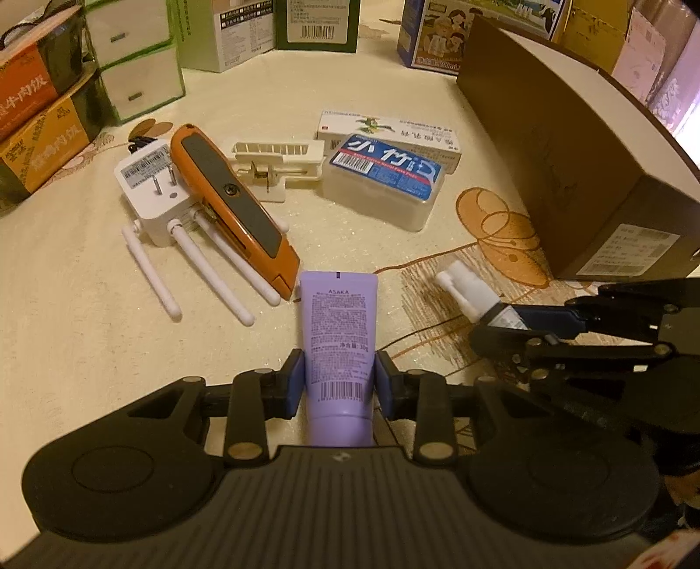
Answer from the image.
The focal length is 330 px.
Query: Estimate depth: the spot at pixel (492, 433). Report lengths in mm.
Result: The camera is 65 mm from the spot at pixel (492, 433).
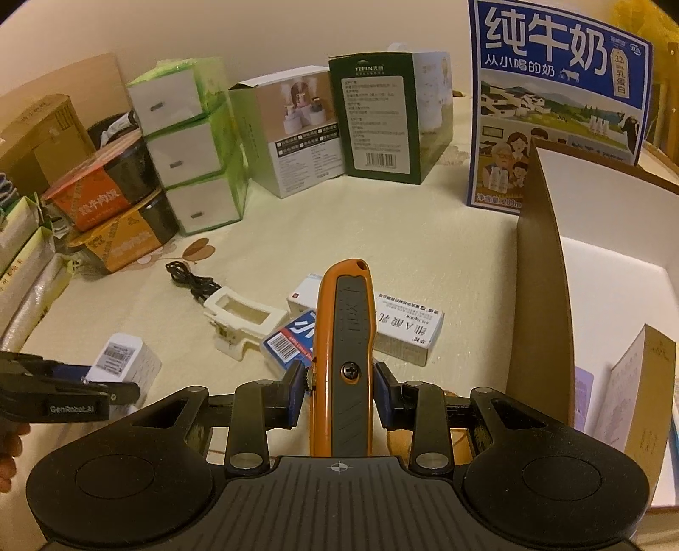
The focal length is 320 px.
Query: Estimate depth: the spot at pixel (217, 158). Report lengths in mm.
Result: The camera is 370 mm from the spot at pixel (217, 158).
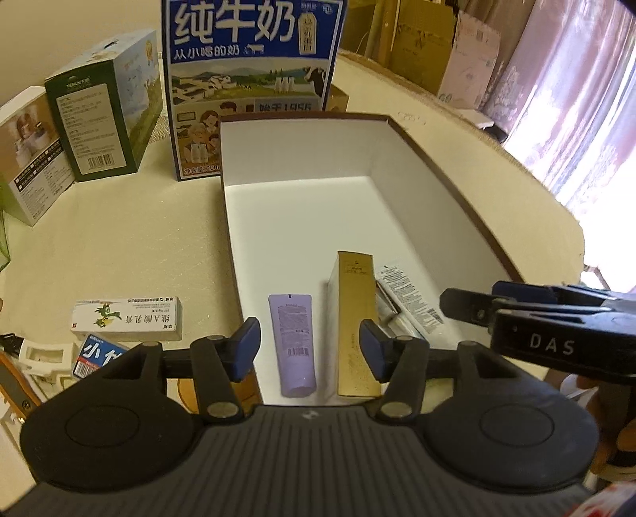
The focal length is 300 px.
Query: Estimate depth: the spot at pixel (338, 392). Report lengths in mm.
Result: The camera is 203 mm from the spot at pixel (338, 392).
